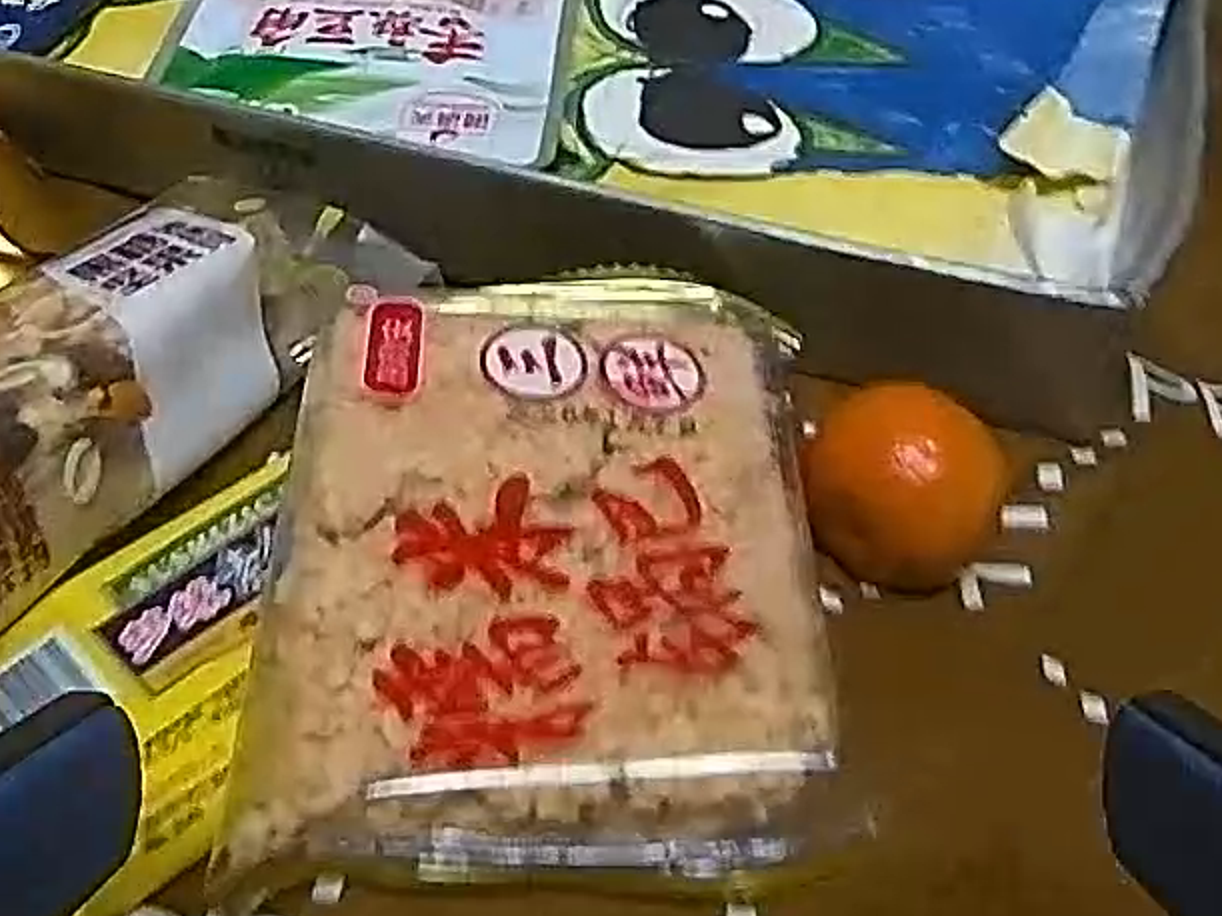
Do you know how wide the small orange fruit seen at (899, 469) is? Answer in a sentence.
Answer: From the image, the width of the small orange fruit seen at (899, 469) is estimated at 32 millimeters.
